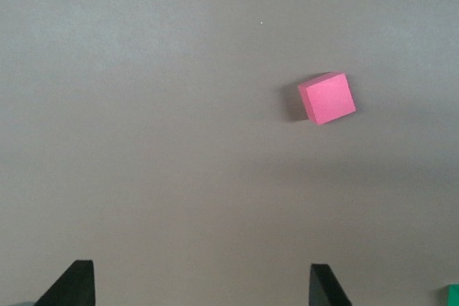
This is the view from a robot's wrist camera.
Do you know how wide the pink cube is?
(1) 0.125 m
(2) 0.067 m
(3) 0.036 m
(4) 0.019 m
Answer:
(2) 0.067 m
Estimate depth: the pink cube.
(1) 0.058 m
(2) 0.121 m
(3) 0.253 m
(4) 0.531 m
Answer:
(4) 0.531 m
